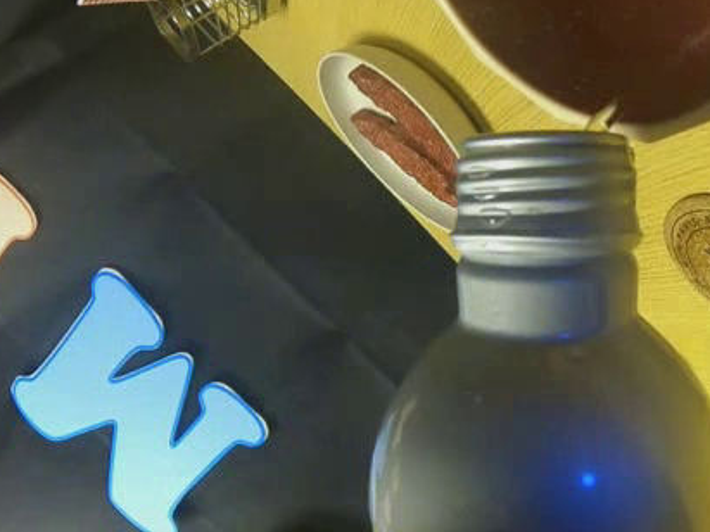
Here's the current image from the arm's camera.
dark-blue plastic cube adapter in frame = 0
bottle position in the image = (551, 491)
depth at the spot at (626, 422) (inches) = 3
the small plate depth from viewpoint (inches) = 18
